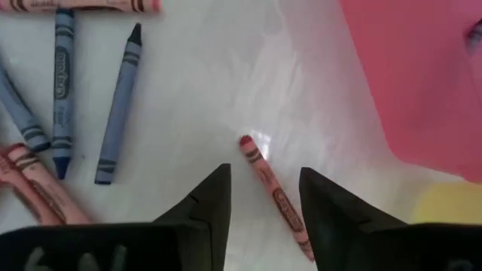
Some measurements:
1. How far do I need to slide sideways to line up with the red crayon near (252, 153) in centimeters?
0.5 cm to the left.
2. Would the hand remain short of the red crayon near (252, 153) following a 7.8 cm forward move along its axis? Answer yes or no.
No.
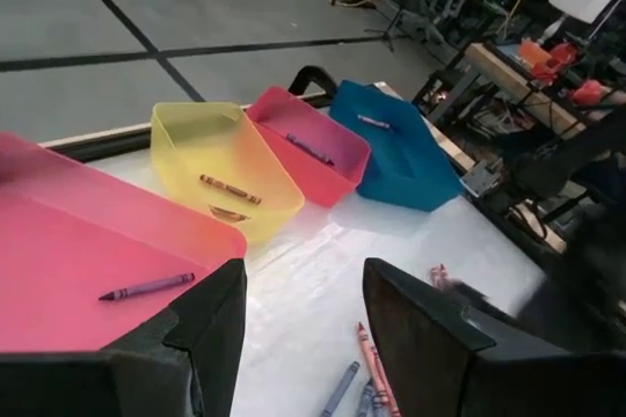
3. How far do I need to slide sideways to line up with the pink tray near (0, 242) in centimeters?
25.7 cm to the left.
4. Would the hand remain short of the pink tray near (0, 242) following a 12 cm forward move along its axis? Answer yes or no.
Yes.
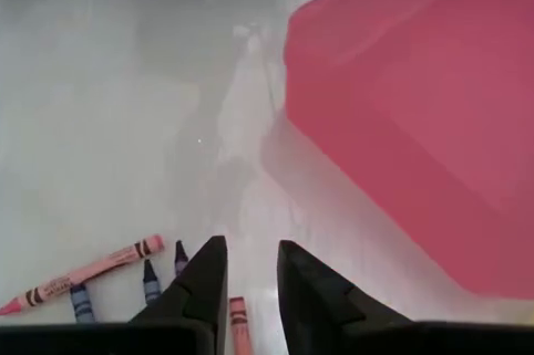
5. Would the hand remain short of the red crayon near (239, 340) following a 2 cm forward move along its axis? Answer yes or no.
Yes.
